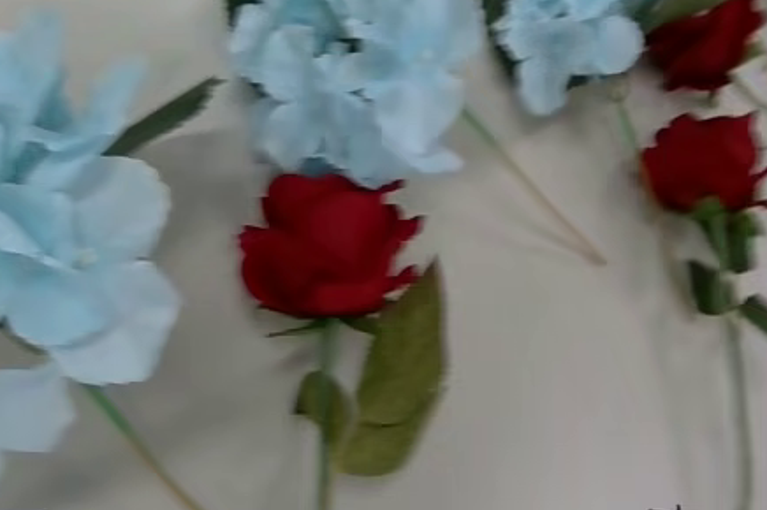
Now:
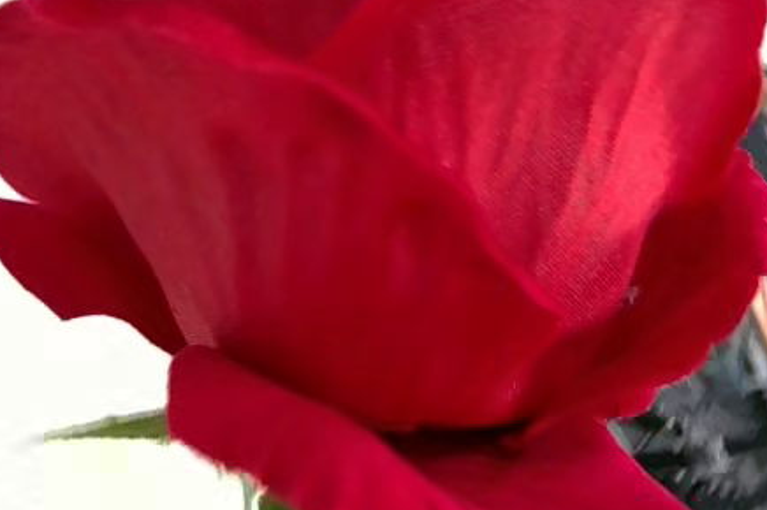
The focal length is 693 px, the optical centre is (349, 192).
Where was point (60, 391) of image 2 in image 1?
[560, 248]
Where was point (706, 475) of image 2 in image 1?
out of view
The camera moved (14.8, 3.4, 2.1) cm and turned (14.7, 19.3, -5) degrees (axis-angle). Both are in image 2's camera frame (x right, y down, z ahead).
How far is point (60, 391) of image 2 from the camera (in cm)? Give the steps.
Same point in image 1: (560, 248)
Lens distortion: small
With the camera's turn undone = (560, 248) rotated by (-14.7, -19.3, 5) degrees = (311, 438)
Shift in x = 311 - 60 = 251 px
Pixels from centre = 311 - 349 = -38 px
Depth = (focal length × move right - pixels from centre × move ahead) / shift = (693 × 14.8 - (-38) × 2.1) / 251 = (10256.4 - (-79.8)) / 251 = 10336.2 / 251 = 41.2 cm
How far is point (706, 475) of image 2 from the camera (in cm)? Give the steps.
Same point in image 1: out of view, so can't triangulate
Depth ≈ 99.7 cm
